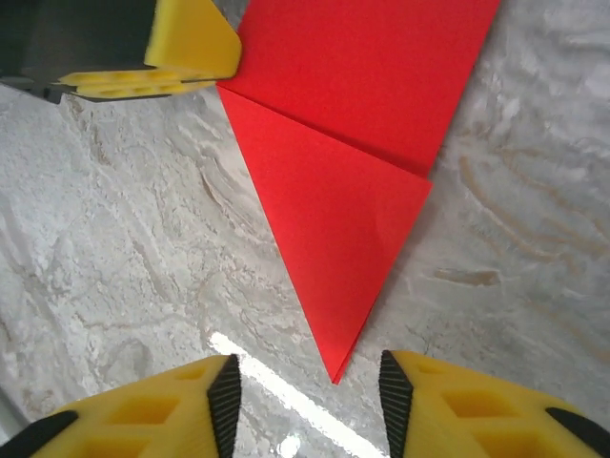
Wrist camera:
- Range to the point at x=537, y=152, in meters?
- Approx. 0.146 m
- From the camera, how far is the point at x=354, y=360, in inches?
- Approx. 6.3 in
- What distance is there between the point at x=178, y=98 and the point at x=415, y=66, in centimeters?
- Approx. 14.2 cm
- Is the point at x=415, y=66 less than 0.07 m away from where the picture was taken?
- No
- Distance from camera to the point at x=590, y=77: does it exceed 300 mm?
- No
